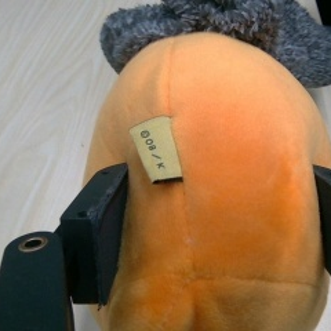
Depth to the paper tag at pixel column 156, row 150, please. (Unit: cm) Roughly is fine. 8
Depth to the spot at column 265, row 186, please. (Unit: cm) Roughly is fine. 8
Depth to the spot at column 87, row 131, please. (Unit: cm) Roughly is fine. 25
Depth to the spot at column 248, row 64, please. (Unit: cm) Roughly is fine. 9
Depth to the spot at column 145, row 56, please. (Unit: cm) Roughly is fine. 10
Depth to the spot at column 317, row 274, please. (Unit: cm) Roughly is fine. 8
